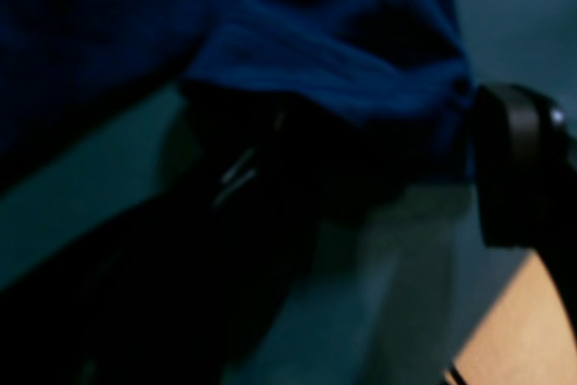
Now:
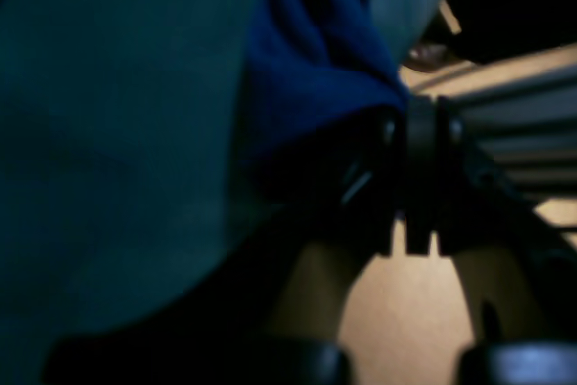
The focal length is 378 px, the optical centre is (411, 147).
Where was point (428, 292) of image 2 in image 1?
out of view
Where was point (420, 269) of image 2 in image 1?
out of view
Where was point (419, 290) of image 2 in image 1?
out of view
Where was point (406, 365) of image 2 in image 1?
out of view
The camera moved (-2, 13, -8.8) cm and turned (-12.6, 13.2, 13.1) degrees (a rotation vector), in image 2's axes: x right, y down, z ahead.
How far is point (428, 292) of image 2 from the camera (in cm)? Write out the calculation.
In image 1: out of view, so can't triangulate
Depth by eye ~ 113.0 cm
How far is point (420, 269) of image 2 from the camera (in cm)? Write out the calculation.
In image 1: out of view, so can't triangulate
Depth by eye ~ 112.3 cm
